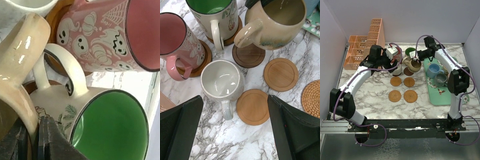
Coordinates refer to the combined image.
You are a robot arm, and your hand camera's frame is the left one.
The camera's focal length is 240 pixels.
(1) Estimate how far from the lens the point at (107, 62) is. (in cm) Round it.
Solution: 26 centimeters
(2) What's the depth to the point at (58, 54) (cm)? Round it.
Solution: 22 centimeters
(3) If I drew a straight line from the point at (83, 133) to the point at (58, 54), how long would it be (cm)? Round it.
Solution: 14 centimeters
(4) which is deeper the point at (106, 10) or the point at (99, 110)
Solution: the point at (99, 110)
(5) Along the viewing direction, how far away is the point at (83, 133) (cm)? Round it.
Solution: 32 centimeters
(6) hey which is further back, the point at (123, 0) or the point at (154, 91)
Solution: the point at (154, 91)
